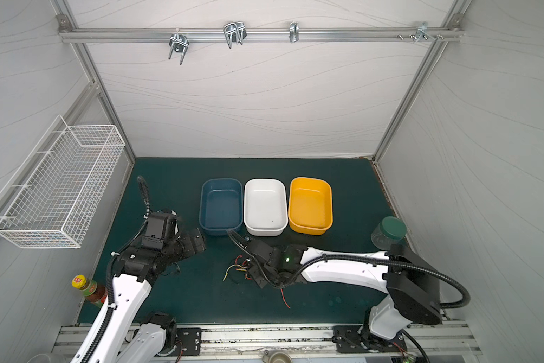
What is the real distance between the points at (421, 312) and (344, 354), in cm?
41.3
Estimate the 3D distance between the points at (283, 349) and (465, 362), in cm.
51.3
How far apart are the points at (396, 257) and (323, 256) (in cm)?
13.3
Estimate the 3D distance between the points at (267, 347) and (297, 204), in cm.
52.0
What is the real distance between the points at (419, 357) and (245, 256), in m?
0.581
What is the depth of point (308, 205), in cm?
106.5
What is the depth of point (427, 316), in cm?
44.4
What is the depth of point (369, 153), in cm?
126.7
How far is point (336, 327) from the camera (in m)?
0.768
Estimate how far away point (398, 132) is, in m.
1.125
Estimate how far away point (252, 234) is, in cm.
97.4
